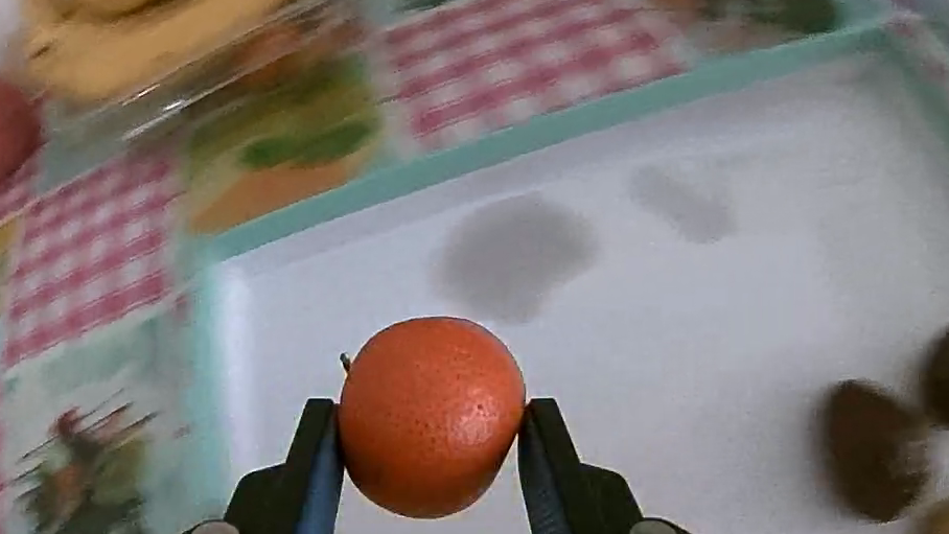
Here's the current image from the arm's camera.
So in this shot, is the orange fruit at (x=430, y=395) right or left of the white tray at (x=772, y=239)? Answer: Left.
For the orange fruit at (x=430, y=395) to reach the white tray at (x=772, y=239), which vertical direction in the image does it need to move? Answer: Up.
With the gripper camera view in mind, would the orange fruit at (x=430, y=395) be wider than 1 centimetre? (Y/N) Answer: Y.
